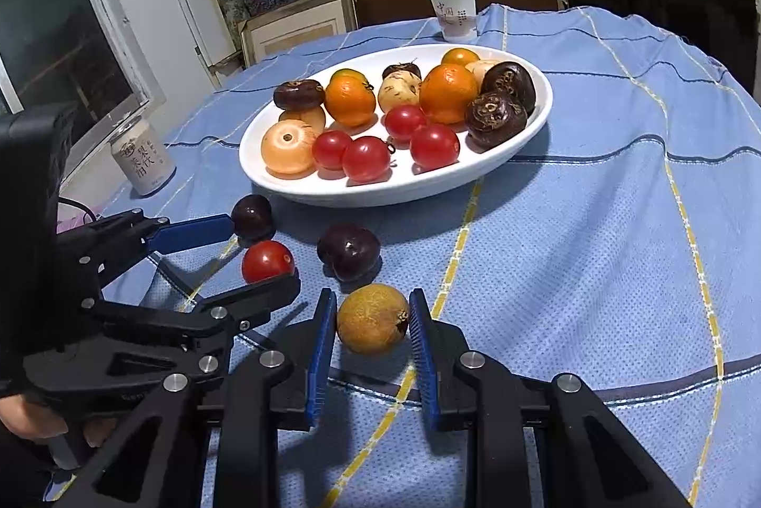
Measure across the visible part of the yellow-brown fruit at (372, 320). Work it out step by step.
True span ~ 2.7 cm
Endpoints: (372, 283), (372, 354)
Span in pixels = 354 - 283 = 71 px
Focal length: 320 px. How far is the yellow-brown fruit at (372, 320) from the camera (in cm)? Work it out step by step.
Depth = focal length * true span / span in pixels = 320 * 2.7 / 71 = 12.2 cm
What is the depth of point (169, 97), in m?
1.182
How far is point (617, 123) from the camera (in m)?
0.199
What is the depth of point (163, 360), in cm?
8.4
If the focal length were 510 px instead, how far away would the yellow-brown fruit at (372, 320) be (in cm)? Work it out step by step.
Depth = focal length * true span / span in pixels = 510 * 2.7 / 71 = 19.4 cm
